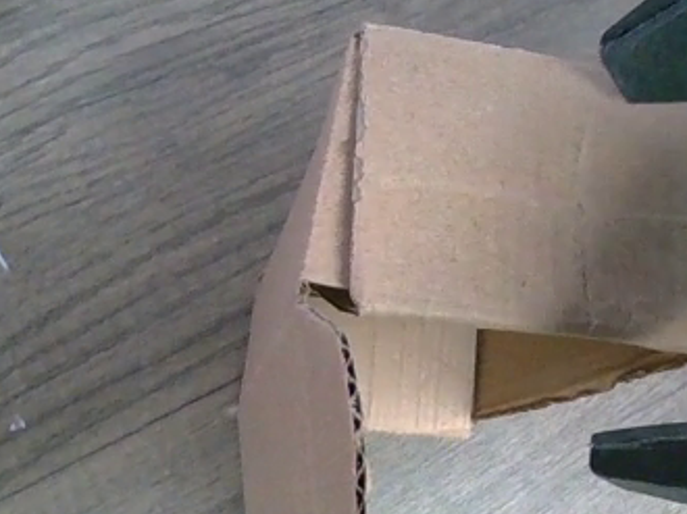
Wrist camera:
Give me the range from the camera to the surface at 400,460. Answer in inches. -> The depth is 12.2 in.
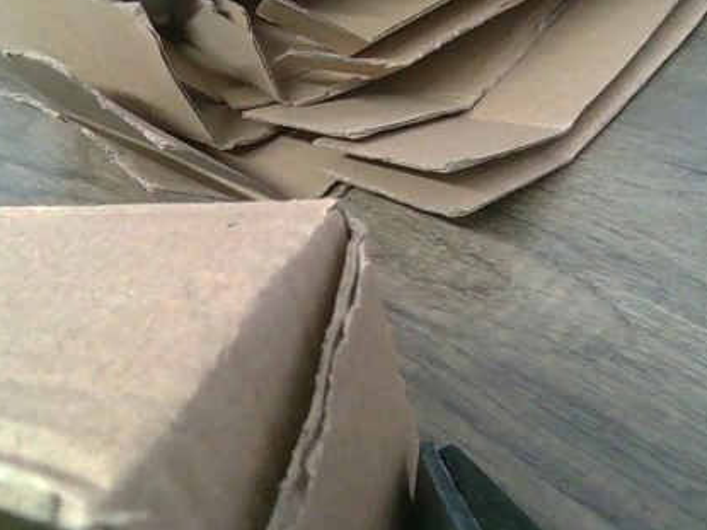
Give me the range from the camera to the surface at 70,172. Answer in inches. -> The depth is 11.5 in.
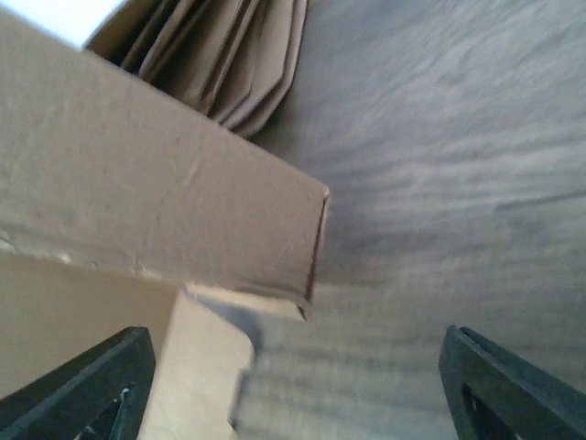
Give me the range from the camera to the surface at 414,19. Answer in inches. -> The depth is 8.6 in.
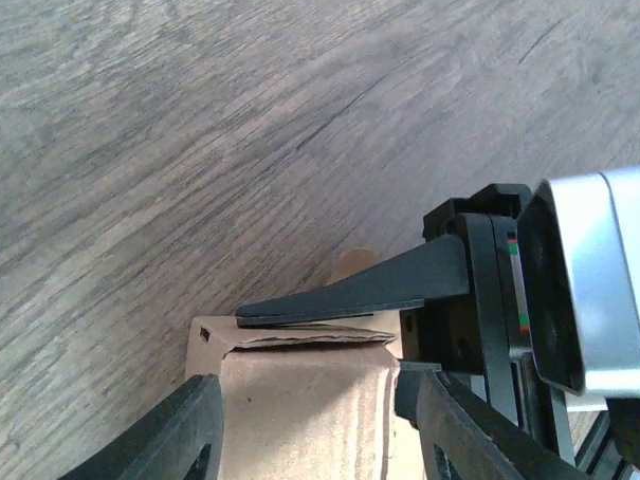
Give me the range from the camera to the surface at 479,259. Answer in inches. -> The depth is 5.1 in.
